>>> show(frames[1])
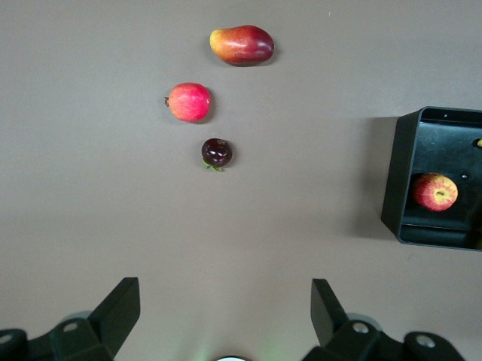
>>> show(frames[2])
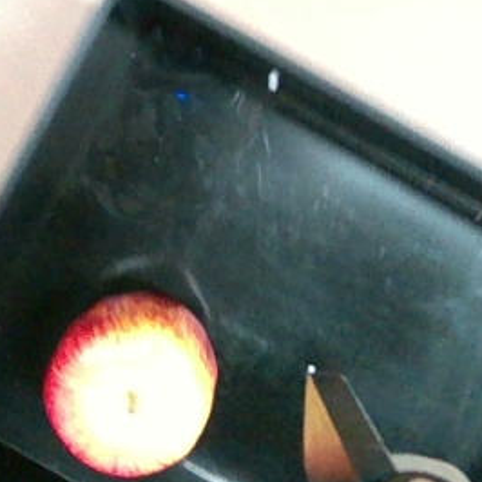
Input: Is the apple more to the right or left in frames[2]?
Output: left
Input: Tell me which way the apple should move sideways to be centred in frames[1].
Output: left
